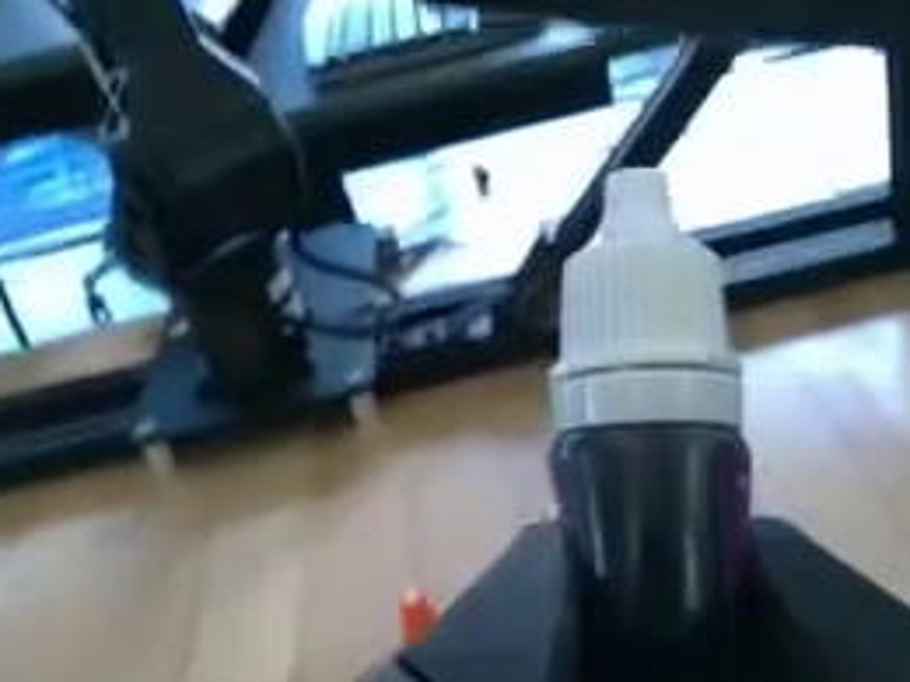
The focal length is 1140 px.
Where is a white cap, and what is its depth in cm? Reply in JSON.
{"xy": [652, 365], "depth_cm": 10.0}
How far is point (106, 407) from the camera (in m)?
0.605
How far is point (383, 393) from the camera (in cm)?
58.6
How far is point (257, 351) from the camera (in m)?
0.568
